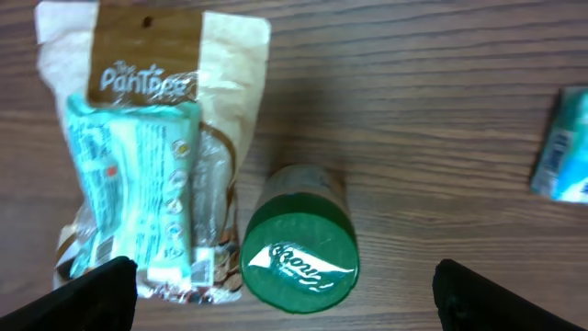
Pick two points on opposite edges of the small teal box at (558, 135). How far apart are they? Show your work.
Physical size: about 7.5 cm
Edge pixels: (558, 91), (558, 200)
Size in pixels = 200 - 91 = 109 px
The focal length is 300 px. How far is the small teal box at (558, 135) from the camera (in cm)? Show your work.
Distance from the camera = focal length * physical size / size in pixels = 300 * 7.5 / 109 = 20.6 cm
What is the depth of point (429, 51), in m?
0.200
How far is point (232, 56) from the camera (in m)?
0.201
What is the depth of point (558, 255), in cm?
24.0
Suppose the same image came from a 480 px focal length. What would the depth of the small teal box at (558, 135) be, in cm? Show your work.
Distance from the camera = focal length * physical size / size in pixels = 480 * 7.5 / 109 = 33.0 cm
